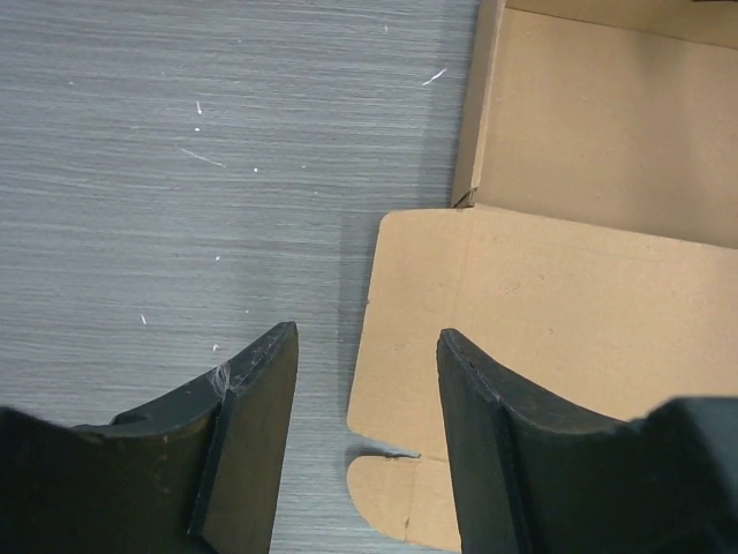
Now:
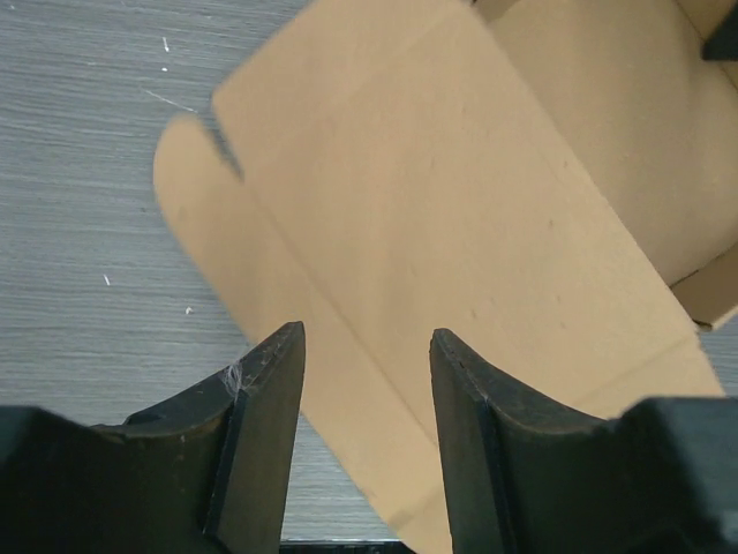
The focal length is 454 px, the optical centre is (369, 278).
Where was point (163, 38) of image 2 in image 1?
[196, 102]
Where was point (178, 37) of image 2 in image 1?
[209, 101]
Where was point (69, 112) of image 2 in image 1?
[115, 170]
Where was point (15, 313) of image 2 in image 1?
[64, 349]
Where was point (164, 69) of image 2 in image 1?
[197, 129]
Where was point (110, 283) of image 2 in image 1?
[146, 322]
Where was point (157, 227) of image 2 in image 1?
[188, 271]
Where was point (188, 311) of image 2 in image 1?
[215, 347]
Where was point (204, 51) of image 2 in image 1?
[232, 112]
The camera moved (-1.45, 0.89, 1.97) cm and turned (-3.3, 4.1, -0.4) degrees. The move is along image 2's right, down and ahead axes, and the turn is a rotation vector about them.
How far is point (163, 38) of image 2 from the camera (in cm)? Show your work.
Same point in image 1: (196, 102)
Lens distortion: small
Corrected for the turn = (196, 102) rotated by (3.3, -4.1, 0.4) degrees = (154, 64)
Disparity in y = 64 - 38 = 26 px
Pixels from centre = 64 - 278 = -214 px
Depth = (focal length · move down - pixels from centre · move ahead) / disparity = (454 · 0.89 - (-214) · 1.97) / 26 = (404.06 - (-421.58)) / 26 = 825.64 / 26 = 31.8 cm
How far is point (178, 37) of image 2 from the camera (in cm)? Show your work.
Same point in image 1: (209, 101)
Lens distortion: small
Corrected for the turn = (209, 101) rotated by (3.3, -4.1, 0.4) degrees = (168, 63)
Disparity in y = 63 - 37 = 26 px
Pixels from centre = 63 - 278 = -215 px
Depth = (focal length · move down - pixels from centre · move ahead) / disparity = (454 · 0.89 - (-215) · 1.97) / 26 = (404.06 - (-423.55)) / 26 = 827.61 / 26 = 31.8 cm
